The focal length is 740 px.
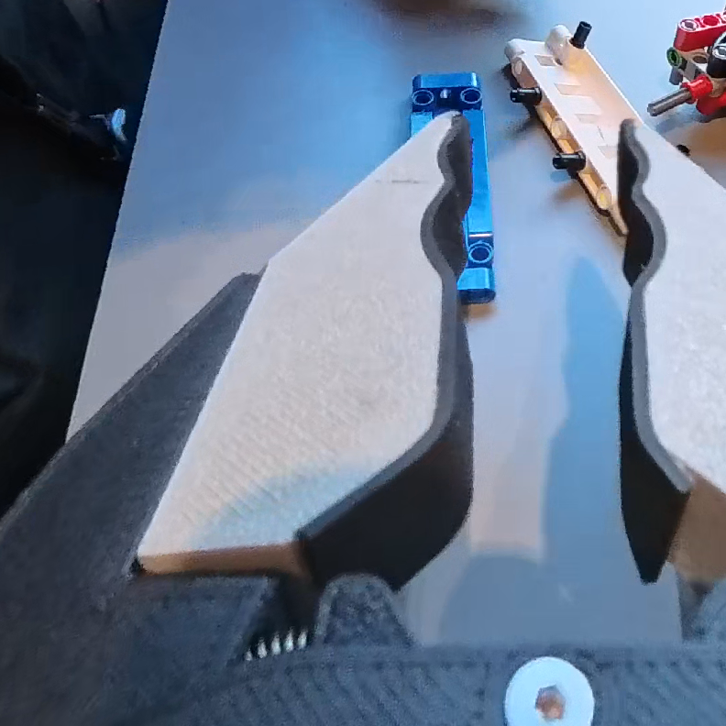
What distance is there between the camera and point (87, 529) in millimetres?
77

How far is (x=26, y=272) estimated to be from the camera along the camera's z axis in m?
0.26

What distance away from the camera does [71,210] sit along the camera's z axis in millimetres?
268

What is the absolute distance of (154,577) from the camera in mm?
73

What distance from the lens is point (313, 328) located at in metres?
0.09

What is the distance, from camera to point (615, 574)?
16.7 cm

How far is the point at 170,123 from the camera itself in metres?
0.26
